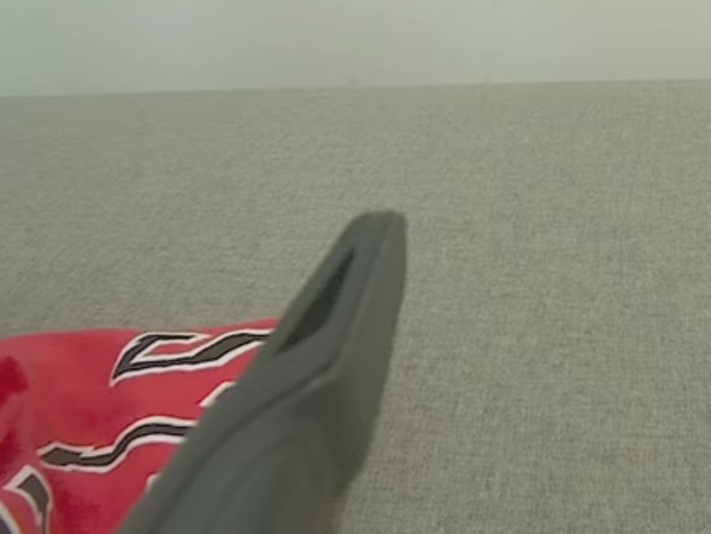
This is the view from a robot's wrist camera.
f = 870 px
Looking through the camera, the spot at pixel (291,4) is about 24.2 in away.
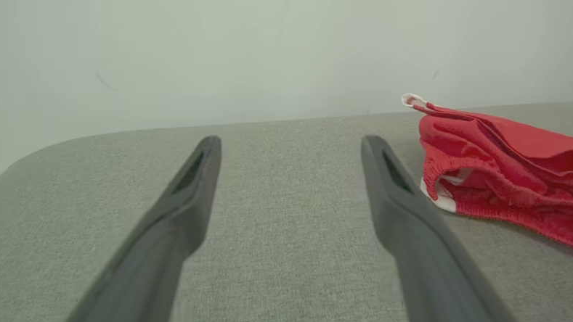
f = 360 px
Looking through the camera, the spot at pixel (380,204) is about 3.5 in away.
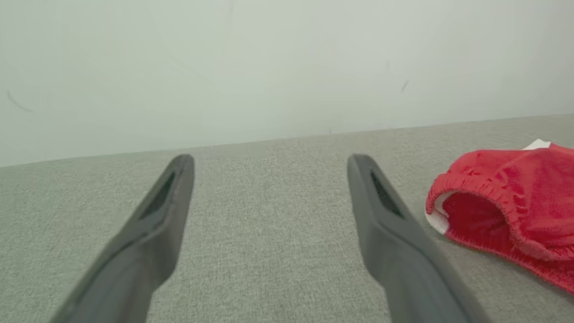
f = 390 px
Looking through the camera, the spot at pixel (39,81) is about 19.3 in away.
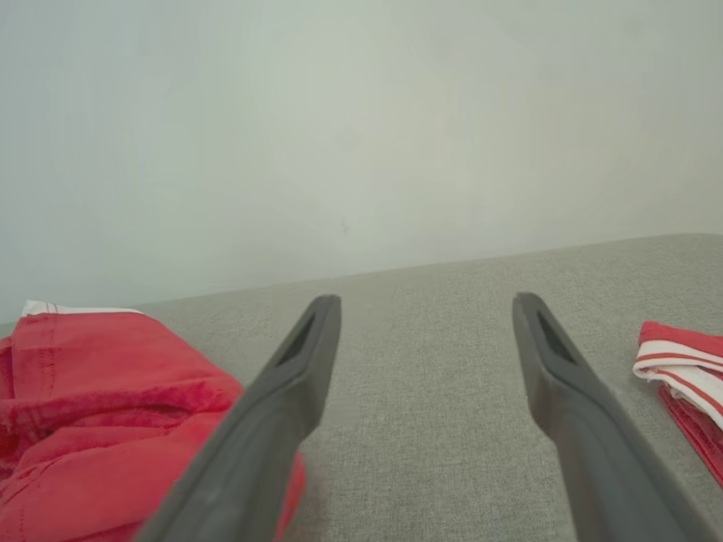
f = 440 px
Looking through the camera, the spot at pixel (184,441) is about 8.4 in away.
